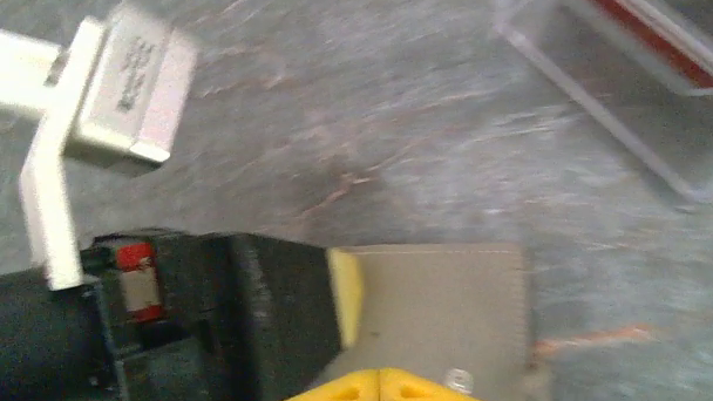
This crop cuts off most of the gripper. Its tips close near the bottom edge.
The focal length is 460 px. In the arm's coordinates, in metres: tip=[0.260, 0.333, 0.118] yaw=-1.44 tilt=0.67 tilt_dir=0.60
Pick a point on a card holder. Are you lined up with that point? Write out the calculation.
Card holder: pixel (446, 298)
Going straight down, the gripper lands at: (463, 335)
Offset right in the image ≈ -0.007 m
Offset up in the image ≈ 0.015 m
Image right, in the arm's axes = (cos(yaw), sin(yaw)) = (cos(-1.44), sin(-1.44)) = (0.130, -0.991)
Image up, in the arm's axes = (-sin(yaw), cos(yaw)) = (0.991, 0.130)
Move = offset right × image right + offset up × image up = -0.007 × (0.130, -0.991) + 0.015 × (0.991, 0.130) = (0.014, 0.009) m
Target = tip + move = (0.260, 0.333) + (0.014, 0.009) = (0.274, 0.342) m
Distance to move = √(0.014² + 0.009²) = 0.017 m
Lined up (within 0.02 m)? 0.017 < 0.02, so yes
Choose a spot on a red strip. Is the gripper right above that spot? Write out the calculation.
Red strip: pixel (647, 32)
Going straight down, the gripper lands at: (463, 335)
Offset right in the image ≈ 0.074 m
Offset up in the image ≈ 0.116 m
Image right, in the arm's axes = (cos(yaw), sin(yaw)) = (cos(-1.44), sin(-1.44)) = (0.130, -0.991)
Image up, in the arm's axes = (-sin(yaw), cos(yaw)) = (0.991, 0.130)
Move = offset right × image right + offset up × image up = 0.074 × (0.130, -0.991) + 0.116 × (0.991, 0.130) = (0.125, -0.058) m
Target = tip + move = (0.260, 0.333) + (0.125, -0.058) = (0.385, 0.275) m
Distance to move = √(0.125² + (-0.058)²) = 0.138 m
Lined up (within 0.02 m)? 0.138 ≥ 0.02, so no
